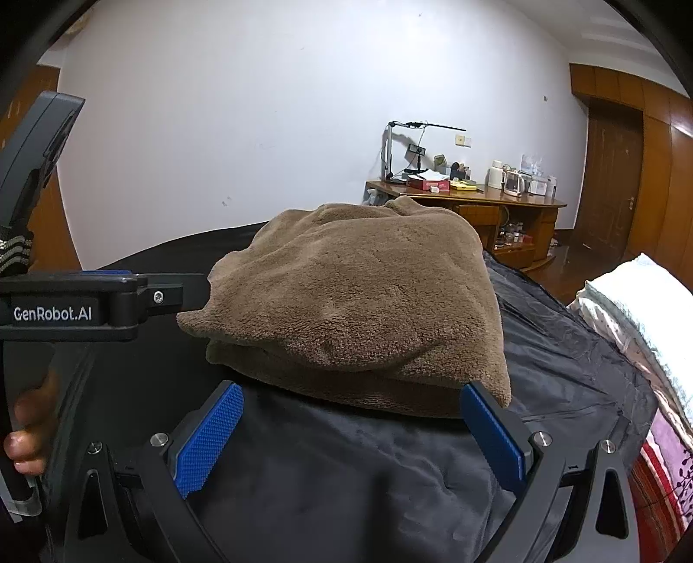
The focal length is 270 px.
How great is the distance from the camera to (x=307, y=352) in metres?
0.17

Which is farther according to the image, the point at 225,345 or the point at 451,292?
the point at 225,345

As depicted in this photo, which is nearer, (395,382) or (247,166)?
(395,382)

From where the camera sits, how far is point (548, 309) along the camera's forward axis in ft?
0.91

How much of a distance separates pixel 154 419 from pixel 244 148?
1.57 meters

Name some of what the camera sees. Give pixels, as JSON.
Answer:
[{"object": "white pillow", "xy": [640, 298]}]

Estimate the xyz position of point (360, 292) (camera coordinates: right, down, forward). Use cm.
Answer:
(0.7, -0.8, 18.4)

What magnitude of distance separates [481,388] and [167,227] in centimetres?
180.6

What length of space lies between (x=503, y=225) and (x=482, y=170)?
0.60 metres

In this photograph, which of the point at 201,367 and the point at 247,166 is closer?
the point at 201,367

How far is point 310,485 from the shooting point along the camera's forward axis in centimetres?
13.5

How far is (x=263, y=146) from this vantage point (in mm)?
1321

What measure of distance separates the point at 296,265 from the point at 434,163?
6.114 feet

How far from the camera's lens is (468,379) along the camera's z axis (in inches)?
5.63

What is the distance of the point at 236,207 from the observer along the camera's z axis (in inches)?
57.47

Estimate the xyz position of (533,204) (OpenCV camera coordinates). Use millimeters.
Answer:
(1284, -702, 1475)

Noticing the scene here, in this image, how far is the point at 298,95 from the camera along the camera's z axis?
1.20 m

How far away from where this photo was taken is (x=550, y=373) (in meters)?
0.20
